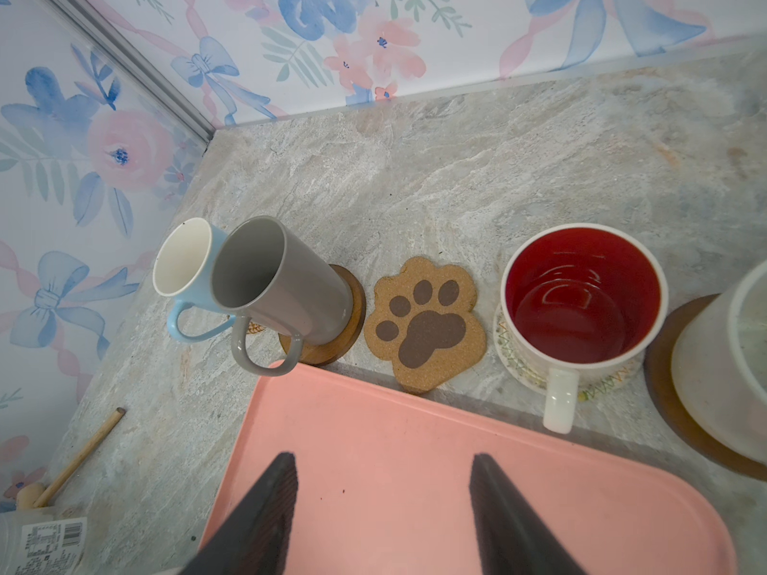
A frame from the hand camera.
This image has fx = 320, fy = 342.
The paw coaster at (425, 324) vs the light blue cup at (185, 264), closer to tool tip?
paw coaster
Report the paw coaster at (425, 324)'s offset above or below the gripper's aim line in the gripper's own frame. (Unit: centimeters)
8 down
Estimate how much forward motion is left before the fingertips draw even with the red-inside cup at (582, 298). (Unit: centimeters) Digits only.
16
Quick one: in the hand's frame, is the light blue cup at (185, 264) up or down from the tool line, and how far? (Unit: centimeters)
6 down
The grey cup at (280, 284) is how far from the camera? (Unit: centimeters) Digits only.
25
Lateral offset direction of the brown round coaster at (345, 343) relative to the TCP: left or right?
left
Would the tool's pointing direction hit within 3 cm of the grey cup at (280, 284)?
no
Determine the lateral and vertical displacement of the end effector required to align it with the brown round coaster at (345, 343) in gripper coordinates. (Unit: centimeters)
3 left, 11 down
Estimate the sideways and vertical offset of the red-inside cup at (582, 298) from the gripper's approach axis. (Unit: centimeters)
16 right, 3 down
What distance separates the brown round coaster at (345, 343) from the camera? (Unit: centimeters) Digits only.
33
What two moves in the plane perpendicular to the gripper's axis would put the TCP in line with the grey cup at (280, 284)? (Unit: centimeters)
7 left, 2 down
